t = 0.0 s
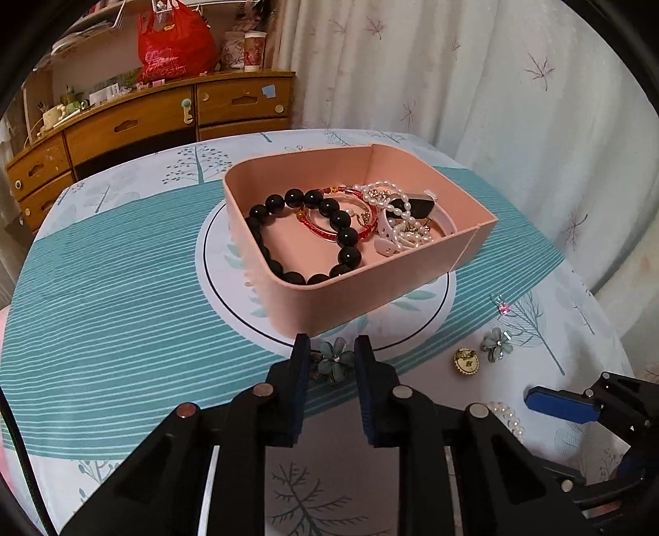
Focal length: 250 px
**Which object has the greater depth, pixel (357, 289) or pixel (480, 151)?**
My answer is pixel (480, 151).

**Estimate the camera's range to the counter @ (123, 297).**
12.8 centimetres, roughly.

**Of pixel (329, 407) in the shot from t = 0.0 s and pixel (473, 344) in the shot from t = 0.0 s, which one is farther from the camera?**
The farther one is pixel (473, 344) in the shot from t = 0.0 s.

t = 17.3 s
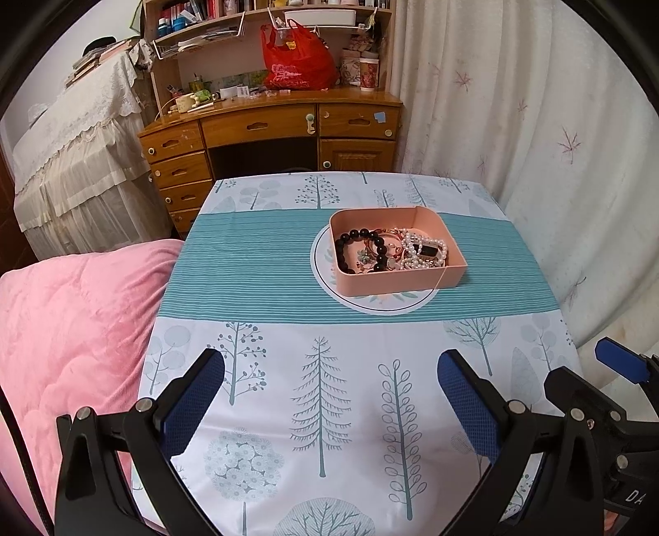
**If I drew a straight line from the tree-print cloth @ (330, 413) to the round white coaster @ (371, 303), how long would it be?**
I get 14.8 centimetres.

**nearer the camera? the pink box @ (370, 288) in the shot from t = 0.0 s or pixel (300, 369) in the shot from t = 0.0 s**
Pixel (300, 369) in the shot from t = 0.0 s is closer.

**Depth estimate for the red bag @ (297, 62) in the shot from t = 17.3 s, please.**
I'd estimate 75.1 centimetres.

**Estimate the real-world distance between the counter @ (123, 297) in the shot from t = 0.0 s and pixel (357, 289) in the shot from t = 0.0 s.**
It's about 15.1 centimetres.

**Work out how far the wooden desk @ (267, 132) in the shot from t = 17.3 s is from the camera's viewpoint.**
The depth is 89.6 centimetres.

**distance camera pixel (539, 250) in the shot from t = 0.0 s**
It's about 24.7 centimetres away.

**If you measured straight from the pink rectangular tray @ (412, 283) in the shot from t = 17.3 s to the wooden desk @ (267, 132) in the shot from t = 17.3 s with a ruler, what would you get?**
It comes to 90.9 centimetres.

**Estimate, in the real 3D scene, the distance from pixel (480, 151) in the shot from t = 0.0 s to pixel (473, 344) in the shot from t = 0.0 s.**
Roughly 36.9 centimetres.

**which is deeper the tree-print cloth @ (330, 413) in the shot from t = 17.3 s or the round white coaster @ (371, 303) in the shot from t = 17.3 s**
The round white coaster is the more distant one.

